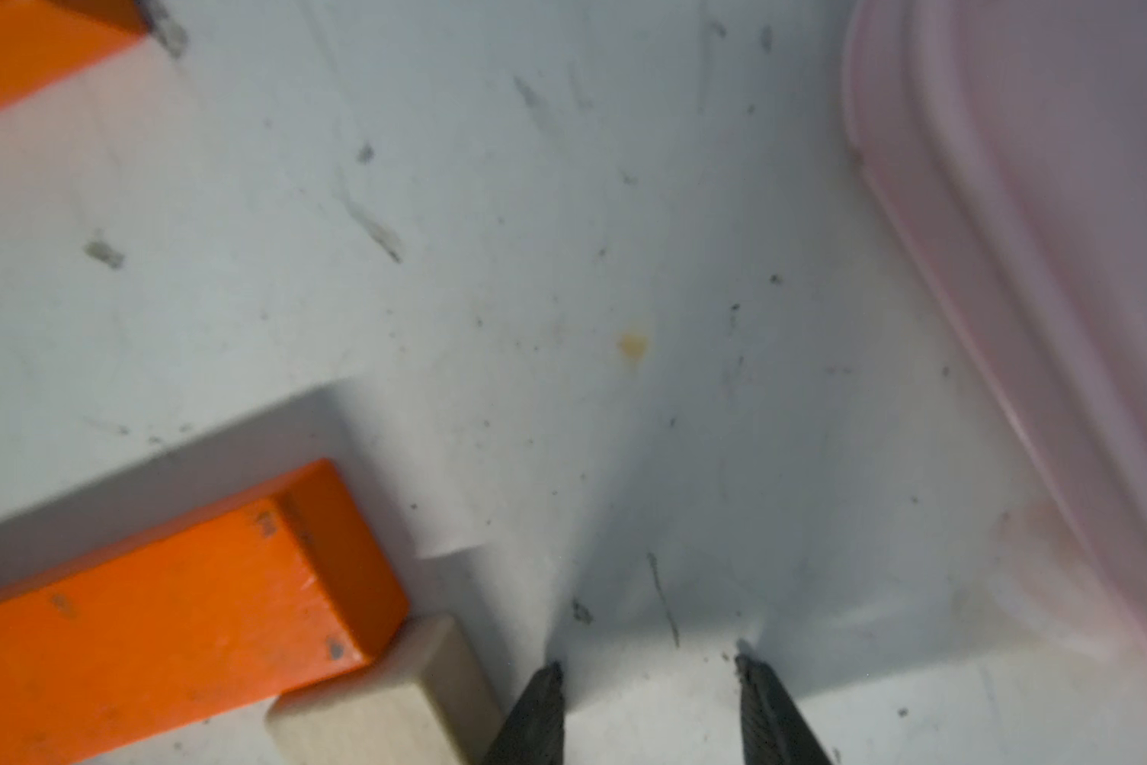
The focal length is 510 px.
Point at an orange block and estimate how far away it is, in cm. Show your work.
Position in the image: (252, 599)
Edge pixels: (100, 550), (170, 727)
Size in the image = sqrt((170 - 100)^2 + (727 - 550)^2) = 190 px
Real size: about 2.9 cm
Depth = focal length * real size / size in the image = 510 * 2.9 / 190 = 7.8 cm
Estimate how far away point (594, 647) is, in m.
0.091
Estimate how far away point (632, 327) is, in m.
0.076
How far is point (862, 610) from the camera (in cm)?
8.7
